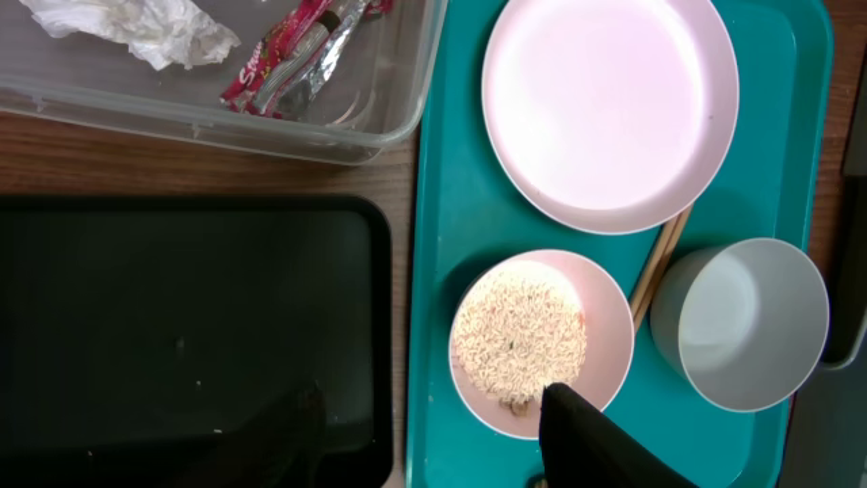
Input: How far must the arm move sideways so the gripper is aligned with the white cup, in inches?
Output: 9.4 in to the right
Input: tcp to the white cup along the approach axis, how far
In inches, please.
Output: 8.5 in
